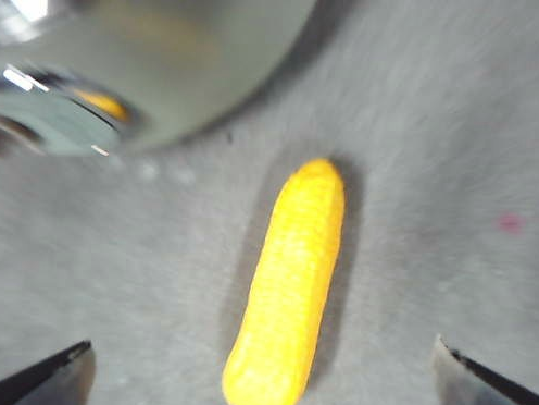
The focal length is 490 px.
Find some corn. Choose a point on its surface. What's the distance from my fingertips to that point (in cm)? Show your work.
Where the fingertips would meet: pixel (273, 354), depth ~ 13.4 cm
Corn: pixel (287, 289), depth ~ 24.1 cm
Ahead = object depth - fingertip depth = 24.1 - 13.4 = 10.7 cm
Right of the fingertips ~ 0.7 cm
Down from the fingertips ~ -1.1 cm
Total distance = sqrt(ahead**2 + right**2 + down**2) = sqrt(10.7**2 + 0.7**2 + (-1.1)**2) = 10.8 cm
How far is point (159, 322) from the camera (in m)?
0.293
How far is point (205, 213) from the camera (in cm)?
29.2
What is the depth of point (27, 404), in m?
0.095
